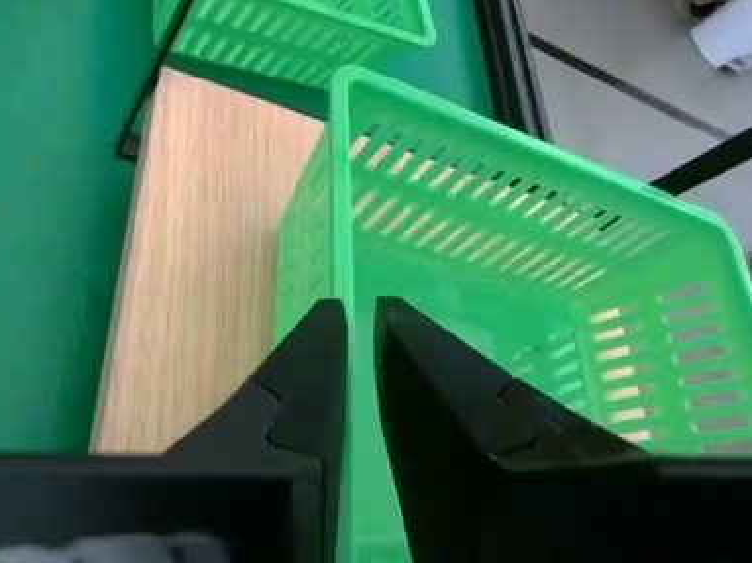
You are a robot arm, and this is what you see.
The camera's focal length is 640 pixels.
lateral gap from the jaws to the green basket near 529,267: 68 mm right
gripper advance needed to reach the green basket near 529,267: 97 mm
